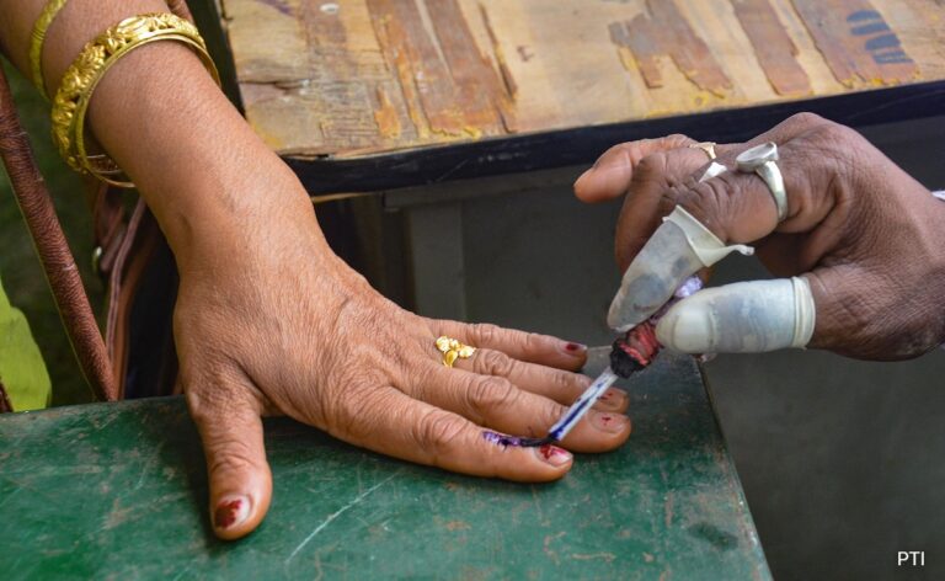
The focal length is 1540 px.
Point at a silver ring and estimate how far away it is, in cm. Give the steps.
Pixel: (765, 172)
Edge pixels: (753, 147), (786, 217)
Span in pixels = √((786 - 753)² + (217 - 147)²) = 77 px
Physical span ≈ 2.4 cm
Distance = focal length · physical span / span in pixels = 1540 · 2.4 / 77 = 48.0 cm
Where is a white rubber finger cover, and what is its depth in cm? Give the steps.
Pixel: (741, 318)
Edge pixels: (656, 330), (813, 308)
Span in pixels = √((813 - 656)² + (330 - 308)²) = 159 px
Physical span ≈ 4.9 cm
Distance = focal length · physical span / span in pixels = 1540 · 4.9 / 159 = 47.5 cm
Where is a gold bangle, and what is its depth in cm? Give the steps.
Pixel: (95, 73)
Edge pixels: (59, 153), (164, 14)
Span in pixels = √((164 - 59)² + (153 - 14)²) = 174 px
Physical span ≈ 6.1 cm
Distance = focal length · physical span / span in pixels = 1540 · 6.1 / 174 = 54.0 cm
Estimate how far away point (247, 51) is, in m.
0.720
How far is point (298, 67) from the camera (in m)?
0.713
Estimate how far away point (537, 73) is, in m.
0.716
